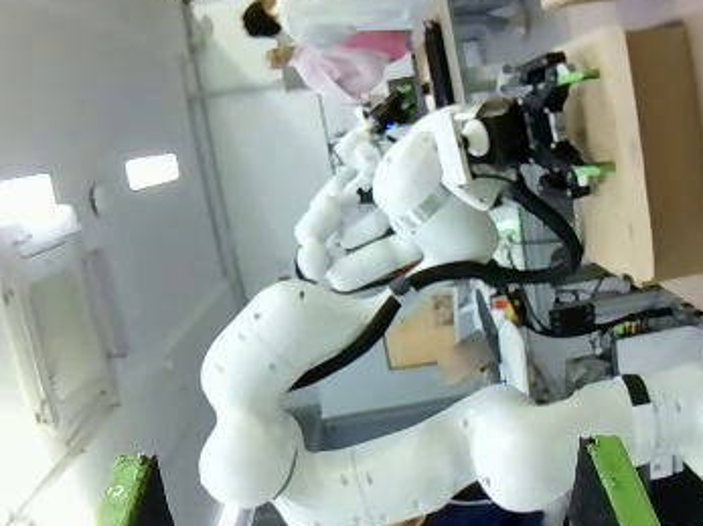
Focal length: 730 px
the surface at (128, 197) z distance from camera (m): 3.81
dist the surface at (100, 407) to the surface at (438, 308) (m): 1.56
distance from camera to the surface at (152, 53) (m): 4.56
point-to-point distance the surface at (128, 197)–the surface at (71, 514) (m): 1.82
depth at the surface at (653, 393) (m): 0.85
